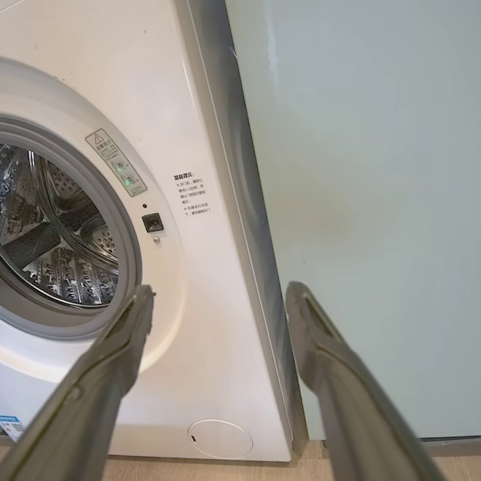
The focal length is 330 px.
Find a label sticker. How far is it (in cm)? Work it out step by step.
Location: (99, 139)
Edges: (93, 132), (141, 193)
Size in the image = √((141 - 93)² + (193 - 132)²) = 78 px
True size ≈ 8.3 cm
Distance from the camera = focal length × true size / size in the image = 330 × 8.3 / 78 = 35.1 cm
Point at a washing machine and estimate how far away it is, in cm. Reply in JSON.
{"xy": [19, 129], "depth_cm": 37.0}
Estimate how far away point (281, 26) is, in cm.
28.0
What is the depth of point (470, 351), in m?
0.397
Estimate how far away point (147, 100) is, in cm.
31.8
